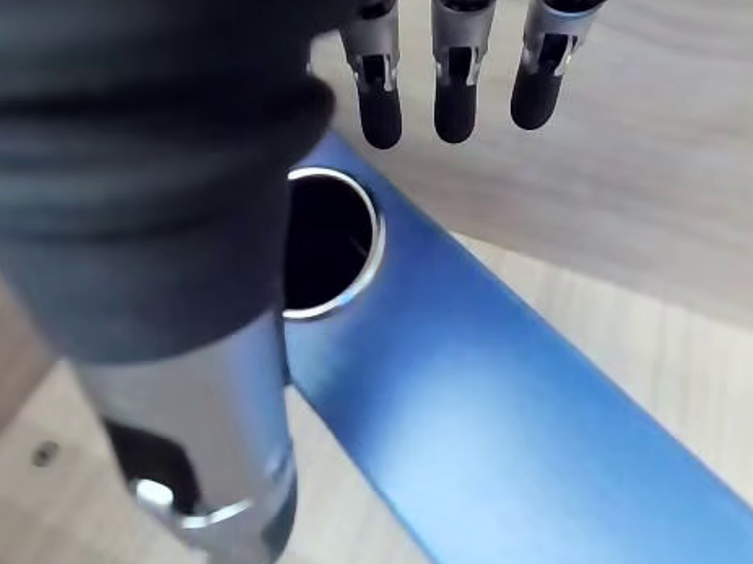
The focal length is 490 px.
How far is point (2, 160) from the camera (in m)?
0.049
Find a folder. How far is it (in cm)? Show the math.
Pixel: (531, 442)
Endpoints: (400, 521), (566, 339)
Size in pixels = sqrt((566 - 400)**2 + (521 - 339)**2) = 246 px
Physical size ~ 6.2 cm
Depth = focal length * physical size / size in pixels = 490 * 6.2 / 246 = 12.3 cm
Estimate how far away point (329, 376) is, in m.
0.132
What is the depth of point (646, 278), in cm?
30.5
